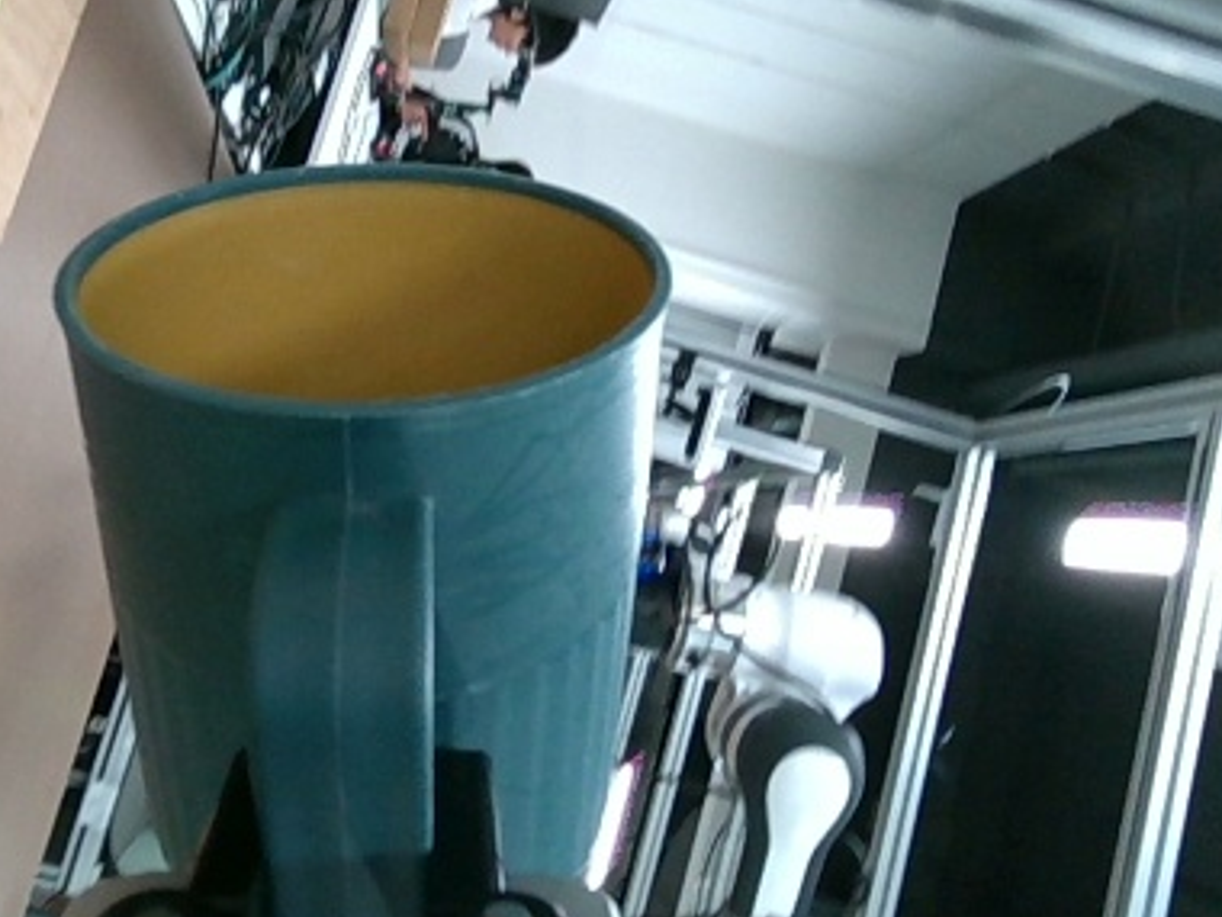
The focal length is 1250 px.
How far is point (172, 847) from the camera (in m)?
0.167
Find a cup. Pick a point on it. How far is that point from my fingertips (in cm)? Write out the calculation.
Where the fingertips would meet: pixel (359, 820), depth ~ 16.4 cm
Cup: pixel (422, 606), depth ~ 12.0 cm
Forward = object depth - fingertip depth = 12.0 - 16.4 = -4.4 cm
Right of the fingertips ~ 0.9 cm
Down from the fingertips ~ -3.8 cm
Total distance = sqrt(forward**2 + right**2 + down**2) = sqrt((-4.4)**2 + 0.9**2 + (-3.8)**2) = 5.9 cm
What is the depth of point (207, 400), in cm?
12.8
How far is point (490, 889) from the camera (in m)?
0.124
